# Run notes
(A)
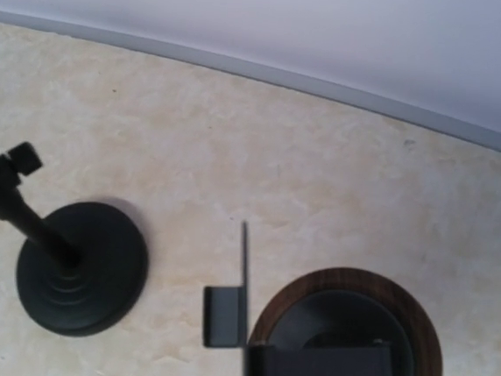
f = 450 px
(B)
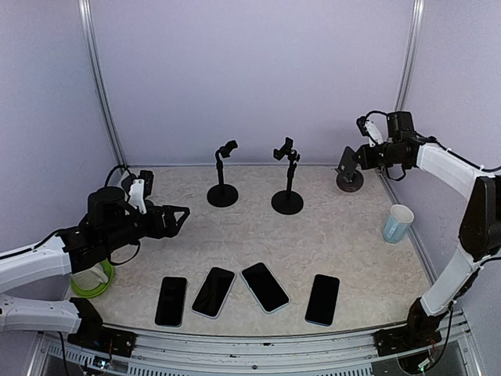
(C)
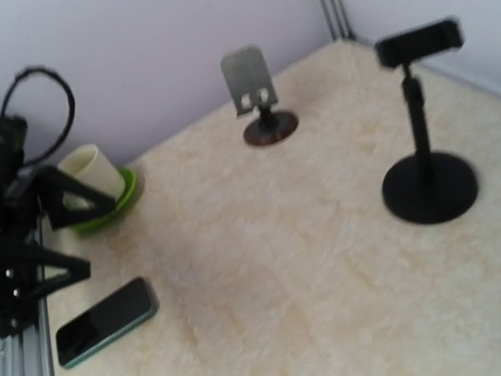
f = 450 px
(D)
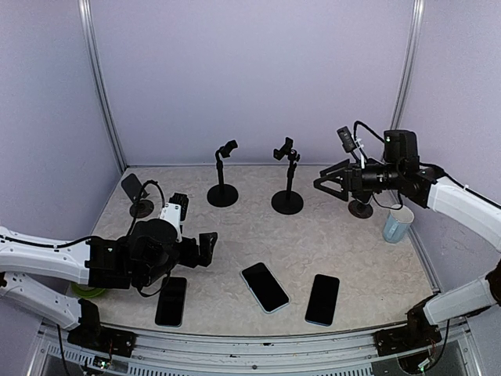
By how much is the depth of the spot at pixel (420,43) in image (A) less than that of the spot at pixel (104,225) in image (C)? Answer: 0.356 m
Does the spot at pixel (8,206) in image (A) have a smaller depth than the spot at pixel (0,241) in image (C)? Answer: yep
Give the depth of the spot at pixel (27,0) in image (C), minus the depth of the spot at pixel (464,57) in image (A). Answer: 0.315 m
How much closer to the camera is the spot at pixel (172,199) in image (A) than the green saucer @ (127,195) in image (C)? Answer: 0.344 m
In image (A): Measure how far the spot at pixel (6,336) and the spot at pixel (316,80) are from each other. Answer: approximately 0.366 m
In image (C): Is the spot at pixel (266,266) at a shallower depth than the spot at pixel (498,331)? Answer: nope
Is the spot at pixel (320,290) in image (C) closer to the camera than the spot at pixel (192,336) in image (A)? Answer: nope
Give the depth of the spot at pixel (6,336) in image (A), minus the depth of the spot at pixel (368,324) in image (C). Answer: -0.091 m
